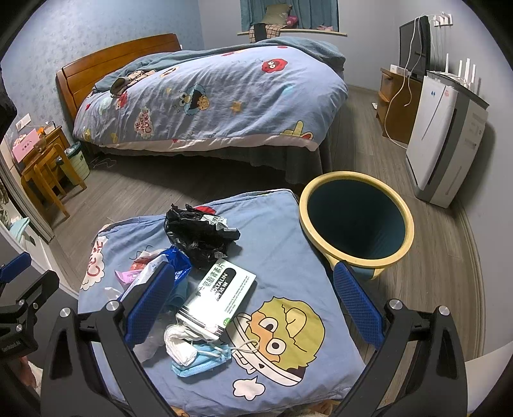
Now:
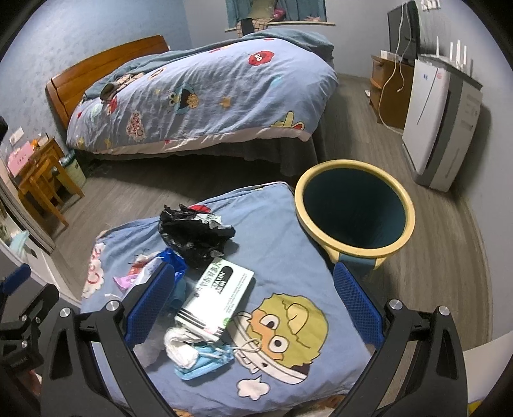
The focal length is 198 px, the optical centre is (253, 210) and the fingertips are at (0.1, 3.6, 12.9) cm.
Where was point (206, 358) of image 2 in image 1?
[204, 356]
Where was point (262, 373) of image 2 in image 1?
[258, 374]
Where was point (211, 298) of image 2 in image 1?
[213, 298]
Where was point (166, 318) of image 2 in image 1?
[167, 315]
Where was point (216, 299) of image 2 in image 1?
[218, 300]
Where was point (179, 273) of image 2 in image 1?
[183, 272]
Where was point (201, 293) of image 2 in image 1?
[203, 292]
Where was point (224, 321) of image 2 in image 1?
[225, 321]
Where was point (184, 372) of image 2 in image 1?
[181, 370]
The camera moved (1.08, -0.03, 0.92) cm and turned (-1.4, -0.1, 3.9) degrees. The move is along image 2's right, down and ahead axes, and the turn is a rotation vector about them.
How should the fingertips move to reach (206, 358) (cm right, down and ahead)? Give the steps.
Same point in image 1: (204, 356)
Lens distortion: too large to triangulate
Estimated depth ≈ 20.5 cm
Right of the camera ≈ -6.4 cm
Down from the camera ≈ 19.8 cm
Offset = (right, down, depth) - fingertips = (-6.4, 19.8, 20.5) - (0.1, 3.6, 12.9) = (-6.5, 16.2, 7.6) cm
Between the fingers? no
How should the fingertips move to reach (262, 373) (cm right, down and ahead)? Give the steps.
Same point in image 1: (258, 374)
Lens distortion: too large to triangulate
Estimated depth ≈ 20.4 cm
Right of the camera ≈ 1.2 cm
Down from the camera ≈ 22.6 cm
Offset = (right, down, depth) - fingertips = (1.2, 22.6, 20.4) - (0.1, 3.6, 12.9) = (1.1, 19.0, 7.5) cm
Between the fingers? no
